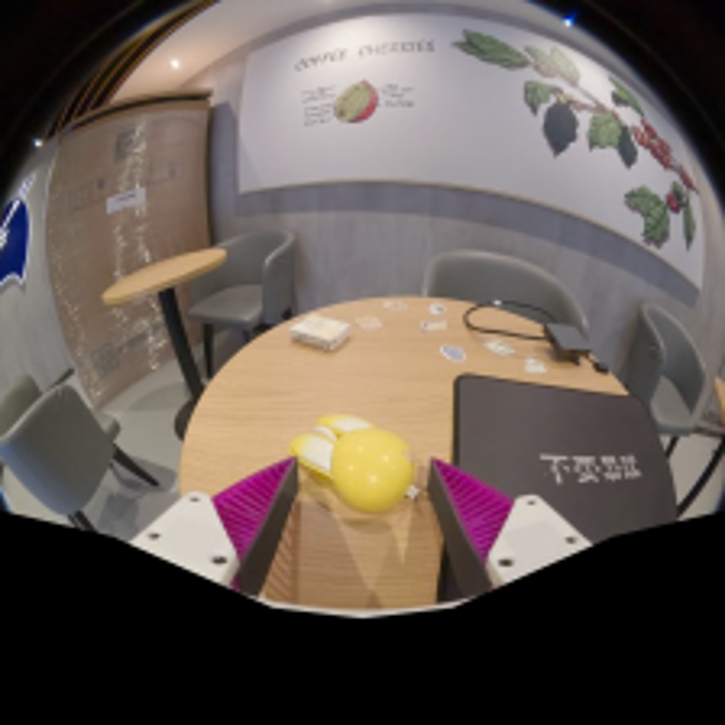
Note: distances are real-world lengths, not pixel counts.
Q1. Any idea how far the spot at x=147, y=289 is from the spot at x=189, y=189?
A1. roughly 1.28 m

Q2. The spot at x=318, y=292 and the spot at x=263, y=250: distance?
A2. 0.45 m

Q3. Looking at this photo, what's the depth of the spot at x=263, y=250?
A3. Approximately 1.59 m.

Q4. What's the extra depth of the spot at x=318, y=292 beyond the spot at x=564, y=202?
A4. 0.82 m more distance.

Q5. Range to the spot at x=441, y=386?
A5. Depth: 0.29 m.

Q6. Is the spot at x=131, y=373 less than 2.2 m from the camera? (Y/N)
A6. Y

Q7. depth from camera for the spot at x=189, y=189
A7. Roughly 1.34 m from the viewpoint.

